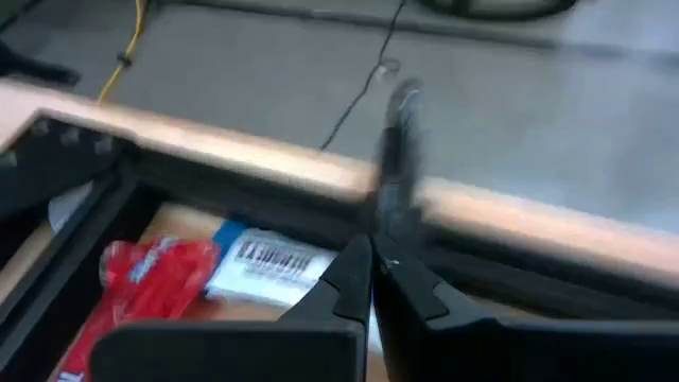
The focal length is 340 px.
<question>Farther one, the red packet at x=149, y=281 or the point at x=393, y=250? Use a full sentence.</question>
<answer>Between the red packet at x=149, y=281 and the point at x=393, y=250, the more distant from the lens is the red packet at x=149, y=281.</answer>
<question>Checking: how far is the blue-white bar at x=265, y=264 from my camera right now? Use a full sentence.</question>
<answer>Looking through the camera, the blue-white bar at x=265, y=264 is about 0.127 m away.</answer>
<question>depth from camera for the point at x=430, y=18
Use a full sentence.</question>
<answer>The point at x=430, y=18 appears at a camera distance of 1.549 m.</answer>
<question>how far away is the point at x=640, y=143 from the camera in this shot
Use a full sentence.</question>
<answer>Measured from the camera, the point at x=640, y=143 is 1.134 m away.</answer>
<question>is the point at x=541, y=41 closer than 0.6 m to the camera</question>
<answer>No.</answer>
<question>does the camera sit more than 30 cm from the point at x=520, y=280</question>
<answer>No.</answer>
